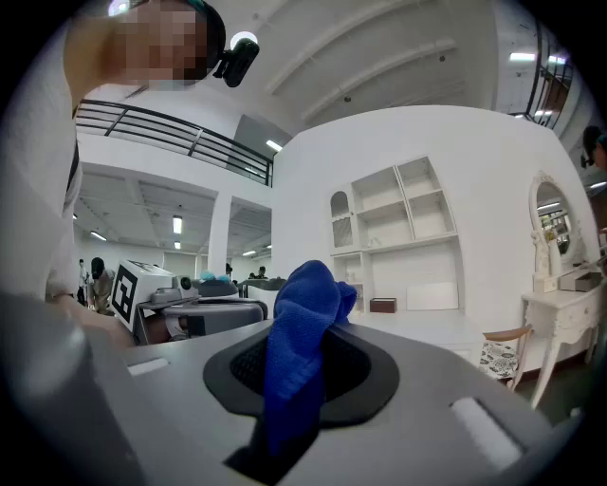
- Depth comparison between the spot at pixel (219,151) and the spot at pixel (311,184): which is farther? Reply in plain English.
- Of the spot at pixel (219,151) and the spot at pixel (311,184), the camera is farther from the spot at pixel (219,151).
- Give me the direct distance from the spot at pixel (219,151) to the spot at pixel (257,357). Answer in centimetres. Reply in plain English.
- distance from the spot at pixel (219,151) to the spot at pixel (257,357) is roughly 328 cm
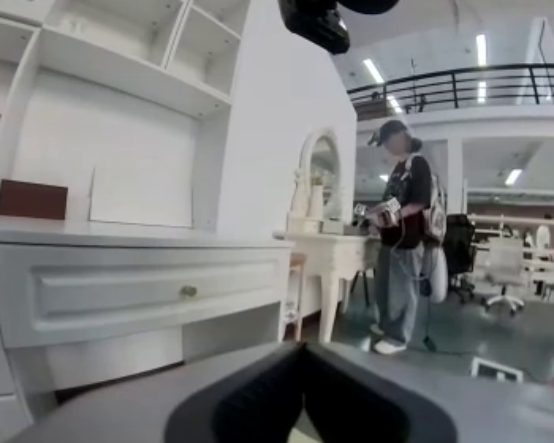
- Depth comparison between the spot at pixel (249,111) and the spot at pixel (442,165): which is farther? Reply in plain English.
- Of the spot at pixel (249,111) and the spot at pixel (442,165), the camera is farther from the spot at pixel (442,165).
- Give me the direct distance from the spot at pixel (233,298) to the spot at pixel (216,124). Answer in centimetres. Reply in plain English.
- distance from the spot at pixel (233,298) to the spot at pixel (216,124) is roughly 75 cm
